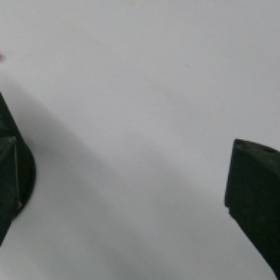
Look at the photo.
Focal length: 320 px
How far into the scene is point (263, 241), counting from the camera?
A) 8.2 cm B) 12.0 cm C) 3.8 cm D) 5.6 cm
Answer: A
